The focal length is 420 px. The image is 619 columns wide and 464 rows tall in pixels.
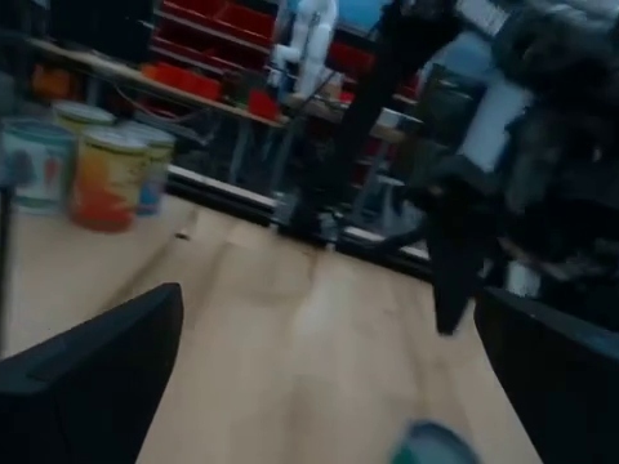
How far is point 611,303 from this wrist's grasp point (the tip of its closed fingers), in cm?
26.8

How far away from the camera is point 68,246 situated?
399mm

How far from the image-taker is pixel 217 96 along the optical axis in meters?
3.134

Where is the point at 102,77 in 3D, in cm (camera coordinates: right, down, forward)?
(-158.9, -118.1, 315.8)

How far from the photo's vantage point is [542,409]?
3.32 inches

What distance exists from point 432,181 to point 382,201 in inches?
114.34

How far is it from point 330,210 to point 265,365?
416 mm

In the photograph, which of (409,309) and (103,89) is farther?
(103,89)

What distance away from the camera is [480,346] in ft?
2.021

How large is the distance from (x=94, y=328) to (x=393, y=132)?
8.563 feet

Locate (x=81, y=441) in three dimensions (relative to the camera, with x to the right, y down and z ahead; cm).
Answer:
(-3.6, 3.3, 6.4)

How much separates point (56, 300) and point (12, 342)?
0.181 ft

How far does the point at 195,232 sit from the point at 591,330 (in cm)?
62.0

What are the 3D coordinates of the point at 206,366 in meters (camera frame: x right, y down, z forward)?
(-0.095, 0.125, 0.383)

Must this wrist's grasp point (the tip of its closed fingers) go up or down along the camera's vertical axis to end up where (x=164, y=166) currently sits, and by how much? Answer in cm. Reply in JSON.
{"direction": "up", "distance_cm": 10.3}

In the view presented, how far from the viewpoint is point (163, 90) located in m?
3.073

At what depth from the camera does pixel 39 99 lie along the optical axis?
378.0cm

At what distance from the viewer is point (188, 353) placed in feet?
1.286

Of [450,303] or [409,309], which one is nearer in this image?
[450,303]

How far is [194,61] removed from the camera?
368.1 centimetres

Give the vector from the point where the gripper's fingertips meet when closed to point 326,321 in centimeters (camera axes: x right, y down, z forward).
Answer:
(1.4, 9.5, 42.6)

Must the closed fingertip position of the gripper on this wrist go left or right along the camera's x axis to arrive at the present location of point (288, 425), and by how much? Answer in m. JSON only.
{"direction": "left", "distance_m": 0.026}

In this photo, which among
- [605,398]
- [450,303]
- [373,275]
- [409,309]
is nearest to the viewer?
[605,398]

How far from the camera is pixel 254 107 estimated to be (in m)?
2.976

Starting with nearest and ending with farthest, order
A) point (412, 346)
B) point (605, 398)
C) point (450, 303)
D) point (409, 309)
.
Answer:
point (605, 398) → point (450, 303) → point (412, 346) → point (409, 309)

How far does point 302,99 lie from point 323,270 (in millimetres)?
2082

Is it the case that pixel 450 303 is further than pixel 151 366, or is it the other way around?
pixel 450 303
